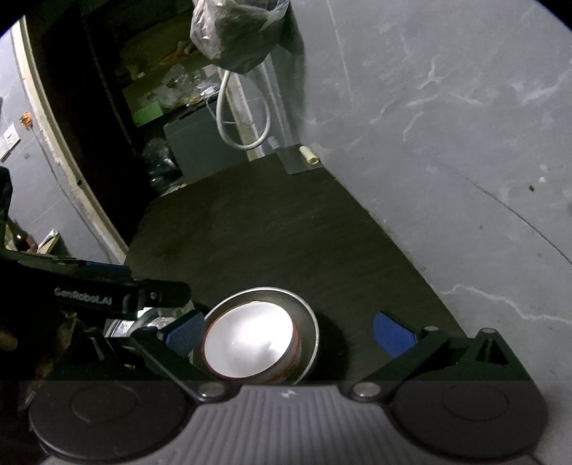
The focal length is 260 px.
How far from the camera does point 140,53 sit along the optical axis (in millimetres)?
1421

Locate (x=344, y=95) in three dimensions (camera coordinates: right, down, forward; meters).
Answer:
(0.077, -0.213, 0.325)

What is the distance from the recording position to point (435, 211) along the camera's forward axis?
0.23 metres

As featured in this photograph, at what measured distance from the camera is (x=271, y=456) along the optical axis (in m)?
0.03

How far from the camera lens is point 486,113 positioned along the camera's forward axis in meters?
0.12

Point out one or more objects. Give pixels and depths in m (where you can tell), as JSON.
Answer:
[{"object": "white bowl", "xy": [247, 342], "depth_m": 0.216}, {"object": "steel plate", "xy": [142, 322]}]

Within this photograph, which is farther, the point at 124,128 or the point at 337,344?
the point at 124,128

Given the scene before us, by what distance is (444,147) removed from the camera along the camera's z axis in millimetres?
183

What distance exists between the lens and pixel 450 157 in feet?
0.59

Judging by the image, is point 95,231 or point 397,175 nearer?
point 397,175

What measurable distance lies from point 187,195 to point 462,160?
2.080 feet

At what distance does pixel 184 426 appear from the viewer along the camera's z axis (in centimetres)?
4.0

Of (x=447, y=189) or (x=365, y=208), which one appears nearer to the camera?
(x=447, y=189)

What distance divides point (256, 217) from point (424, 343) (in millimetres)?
424

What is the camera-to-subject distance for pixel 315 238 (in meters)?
0.39

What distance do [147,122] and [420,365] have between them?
2250mm

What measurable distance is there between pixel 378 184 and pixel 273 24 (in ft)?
1.11

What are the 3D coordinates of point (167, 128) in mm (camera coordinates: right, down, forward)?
(-605, -583, 1119)
